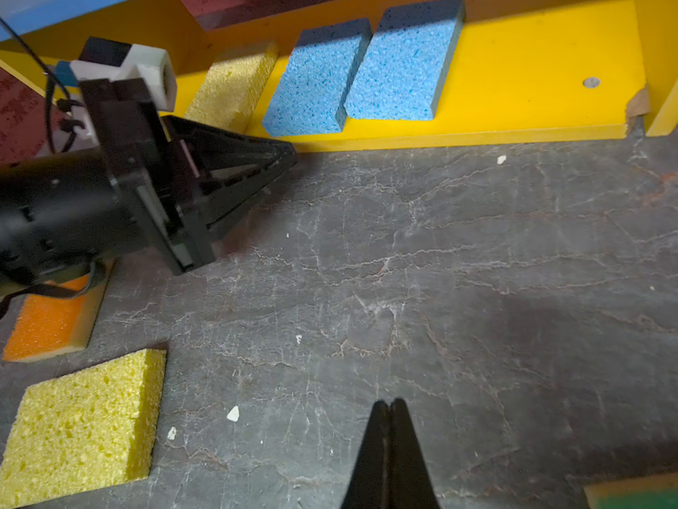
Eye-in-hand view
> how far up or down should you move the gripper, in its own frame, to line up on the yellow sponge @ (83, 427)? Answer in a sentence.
The up/down offset of the yellow sponge @ (83, 427) from the tool axis, in the gripper's own frame, is 11.0 cm down.
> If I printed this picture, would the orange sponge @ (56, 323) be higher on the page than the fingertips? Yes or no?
Yes.
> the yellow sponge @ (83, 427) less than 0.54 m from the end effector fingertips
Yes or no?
Yes
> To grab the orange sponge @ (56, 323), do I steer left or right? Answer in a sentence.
To grasp the orange sponge @ (56, 323), the jaws have to slide left.
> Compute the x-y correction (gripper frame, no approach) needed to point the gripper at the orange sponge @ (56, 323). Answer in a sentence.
The sideways and vertical offset from the gripper's axis to the orange sponge @ (56, 323) is 27.4 cm left and 8.0 cm down.
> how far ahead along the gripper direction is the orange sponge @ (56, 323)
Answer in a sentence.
The forward distance from the fingertips along the approach axis to the orange sponge @ (56, 323) is 13.7 cm.
